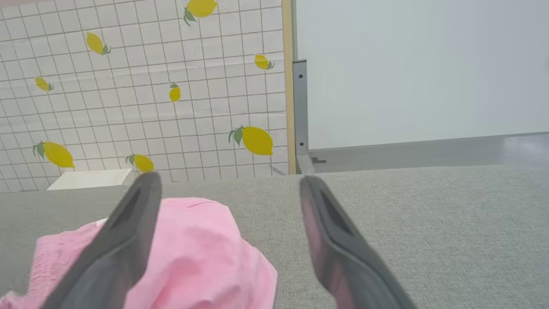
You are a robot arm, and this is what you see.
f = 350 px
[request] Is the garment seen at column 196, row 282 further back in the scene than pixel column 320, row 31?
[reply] Nope
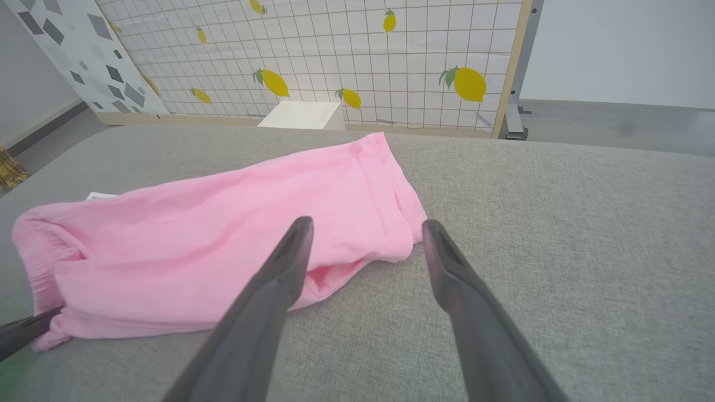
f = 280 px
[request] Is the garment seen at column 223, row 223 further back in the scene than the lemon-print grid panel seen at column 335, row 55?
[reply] Nope
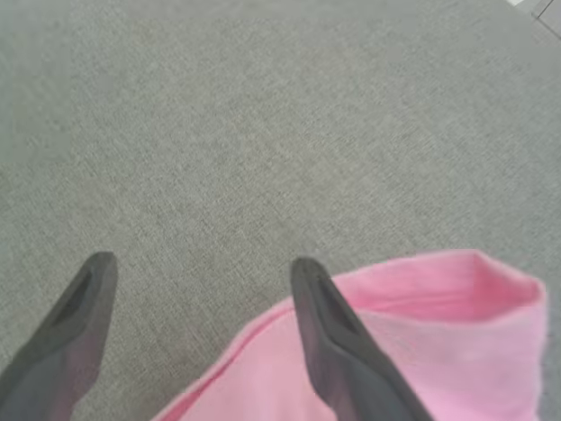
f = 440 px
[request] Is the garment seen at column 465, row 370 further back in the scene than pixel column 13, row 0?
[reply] Nope
